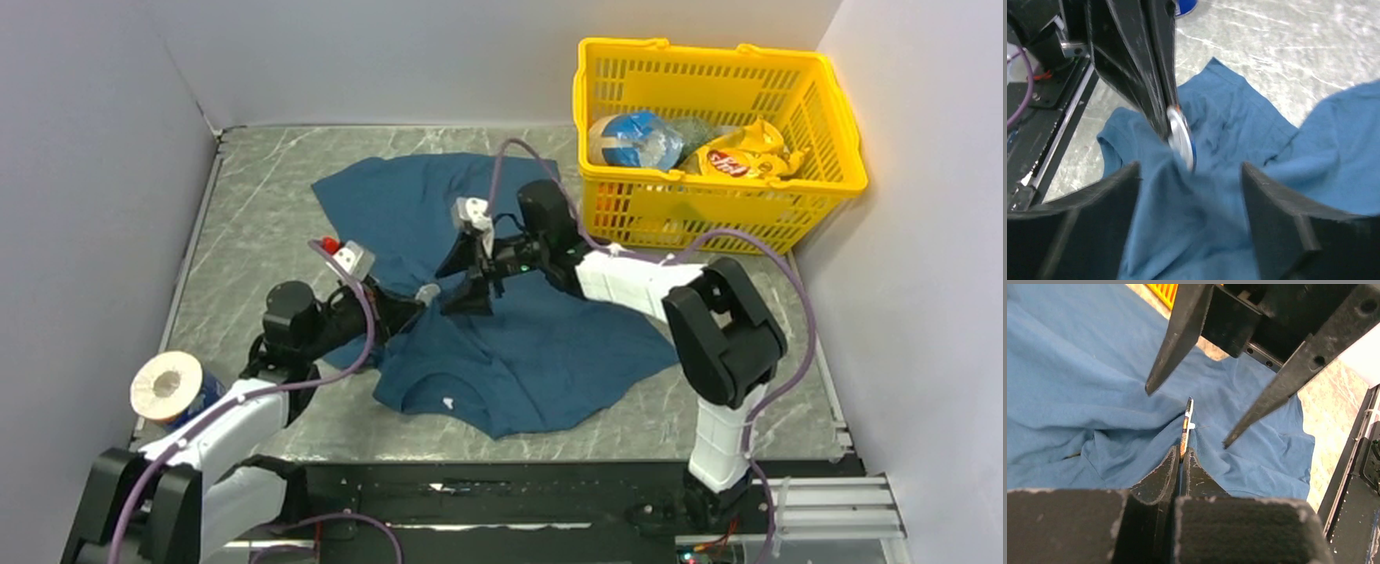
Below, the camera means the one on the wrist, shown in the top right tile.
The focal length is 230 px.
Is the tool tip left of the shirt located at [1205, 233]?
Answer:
Yes.
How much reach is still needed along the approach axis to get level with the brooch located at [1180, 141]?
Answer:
1.1 cm.
